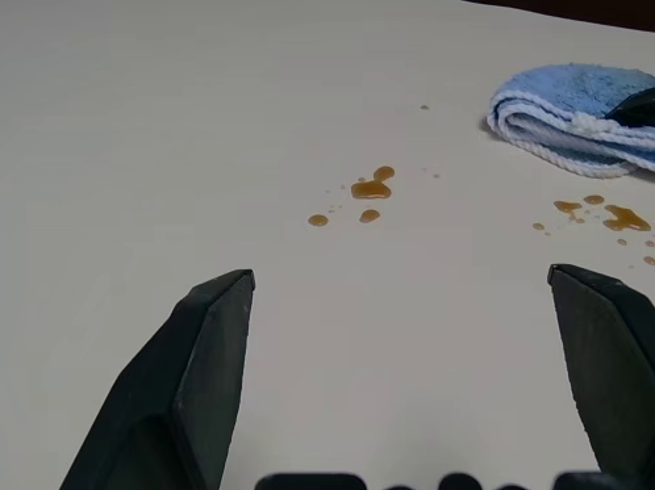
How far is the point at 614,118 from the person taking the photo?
38.2 centimetres

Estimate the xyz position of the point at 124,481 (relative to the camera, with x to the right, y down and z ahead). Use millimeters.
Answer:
(-29, 33, 74)

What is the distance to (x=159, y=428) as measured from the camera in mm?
80

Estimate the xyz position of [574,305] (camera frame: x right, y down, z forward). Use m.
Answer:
(0.054, 0.013, 0.110)

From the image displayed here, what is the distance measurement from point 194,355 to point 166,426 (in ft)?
0.046

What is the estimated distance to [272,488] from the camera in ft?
0.204

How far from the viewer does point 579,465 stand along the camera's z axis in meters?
0.195

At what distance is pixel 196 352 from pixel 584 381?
7.7 centimetres

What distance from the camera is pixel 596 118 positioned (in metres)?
0.378

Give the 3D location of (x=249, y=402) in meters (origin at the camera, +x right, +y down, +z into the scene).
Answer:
(-0.032, 0.066, 0.217)

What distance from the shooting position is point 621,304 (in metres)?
0.094

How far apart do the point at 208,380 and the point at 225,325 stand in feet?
0.049

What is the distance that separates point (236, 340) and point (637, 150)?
372mm

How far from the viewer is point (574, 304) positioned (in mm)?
110

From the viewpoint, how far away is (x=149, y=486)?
0.264 feet

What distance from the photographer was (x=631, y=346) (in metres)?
0.086
